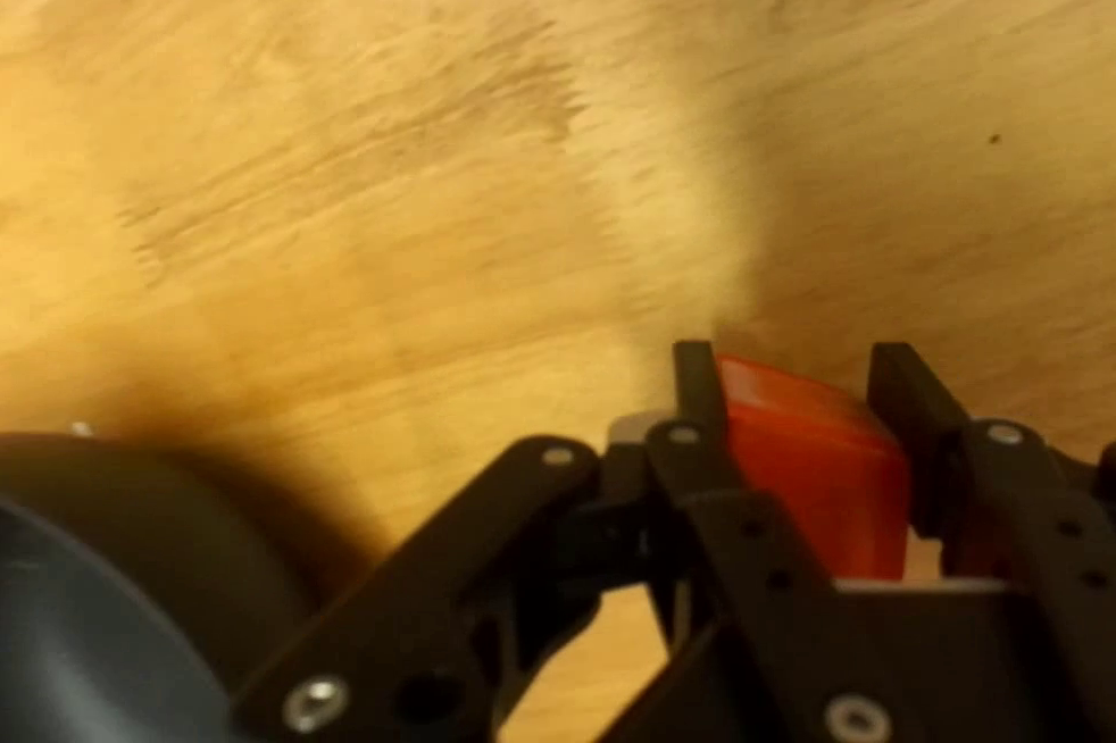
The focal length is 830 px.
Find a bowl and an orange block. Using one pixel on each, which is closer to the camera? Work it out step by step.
Bowl: pixel (46, 618), depth ≈ 26.5 cm
Orange block: pixel (823, 482), depth ≈ 14.3 cm
Depths: 14.3 < 26.5
Closer: orange block
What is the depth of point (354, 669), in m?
0.081
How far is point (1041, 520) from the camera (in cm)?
9.9
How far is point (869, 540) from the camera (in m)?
0.145
